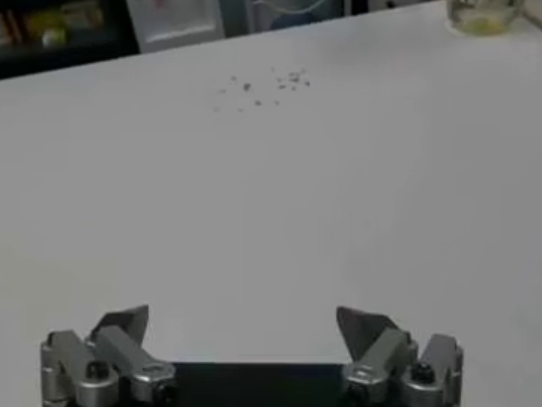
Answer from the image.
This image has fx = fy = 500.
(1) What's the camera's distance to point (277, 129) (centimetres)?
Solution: Roughly 49.5 centimetres from the viewpoint.
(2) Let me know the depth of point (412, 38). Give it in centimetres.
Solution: 61.3 centimetres from the camera.
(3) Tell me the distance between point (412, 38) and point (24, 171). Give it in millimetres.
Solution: About 469 millimetres apart.
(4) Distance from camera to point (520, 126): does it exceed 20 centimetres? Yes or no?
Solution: Yes.
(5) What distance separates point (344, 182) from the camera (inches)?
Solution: About 16.6 inches.
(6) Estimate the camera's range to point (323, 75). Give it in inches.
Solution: Approximately 22.4 inches.
